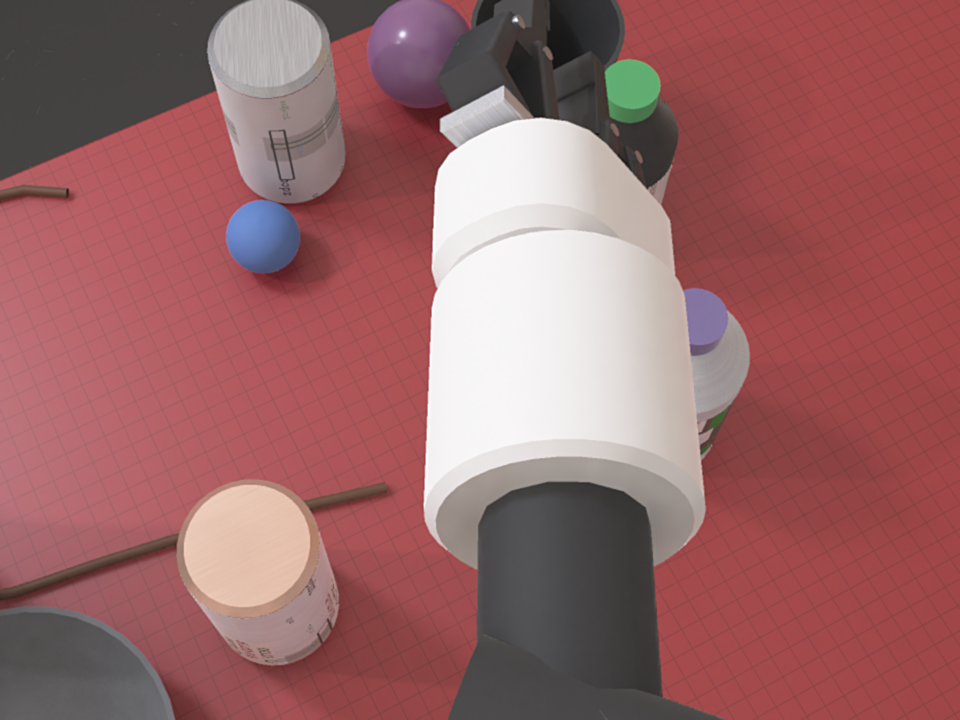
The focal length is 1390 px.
> Does the can at x=279, y=98 appear closer to the camera than the spot at pixel x=482, y=267 in this picture?
Options: Yes | No
No
> Does the ball at x=413, y=50 appear closer to the camera than the spot at pixel x=218, y=498 in this picture?
Options: Yes | No
No
> Does the spot at pixel x=65, y=92 appear closer to the camera than the spot at pixel x=663, y=154 in this picture?
Options: No | Yes
No
